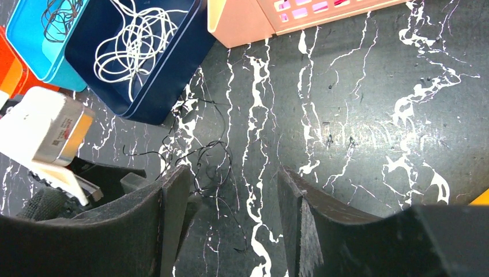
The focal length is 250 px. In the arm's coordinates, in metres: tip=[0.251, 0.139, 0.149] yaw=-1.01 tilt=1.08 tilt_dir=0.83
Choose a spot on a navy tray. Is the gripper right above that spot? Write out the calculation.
Navy tray: at (99, 26)
Where the gripper would land: (291, 173)
Offset right in the image ≈ -0.285 m
Offset up in the image ≈ 0.229 m
Image right, in the arm's axes = (cos(yaw), sin(yaw)) = (cos(-1.01), sin(-1.01)) = (0.532, -0.847)
Image up, in the arm's axes = (-sin(yaw), cos(yaw)) = (0.847, 0.532)
Move = offset right * image right + offset up * image up = -0.285 * (0.532, -0.847) + 0.229 * (0.847, 0.532) = (0.042, 0.363) m
Goal = tip + move = (0.251, 0.139) + (0.042, 0.363) = (0.293, 0.502) m
Length of the move = sqrt(0.042^2 + 0.363^2) = 0.365 m
Lined up (within 0.02 m)? 0.365 >= 0.02, so no
